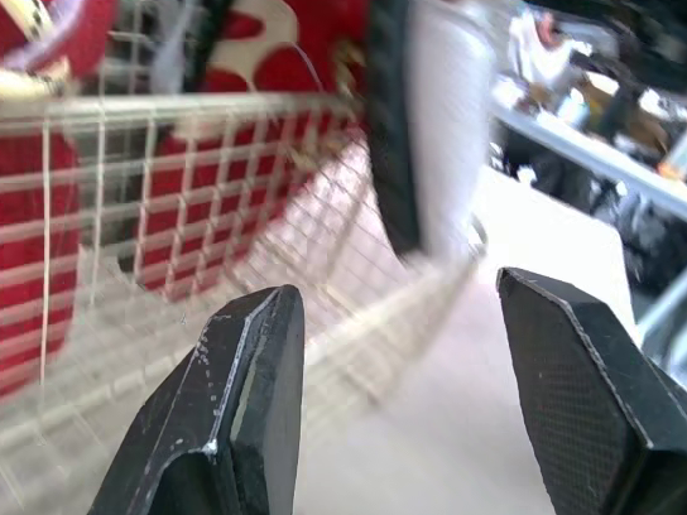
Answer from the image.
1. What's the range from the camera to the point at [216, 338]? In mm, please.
71
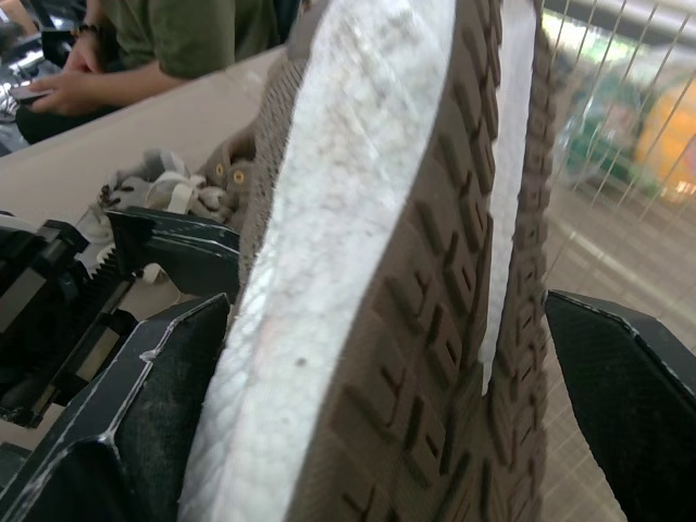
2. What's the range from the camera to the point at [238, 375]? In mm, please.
66
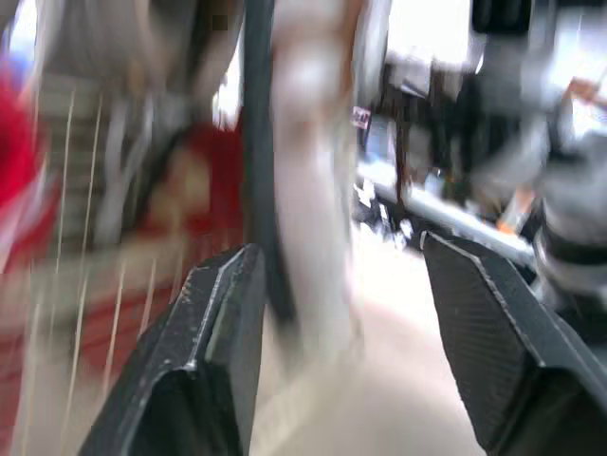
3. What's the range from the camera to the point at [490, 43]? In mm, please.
184
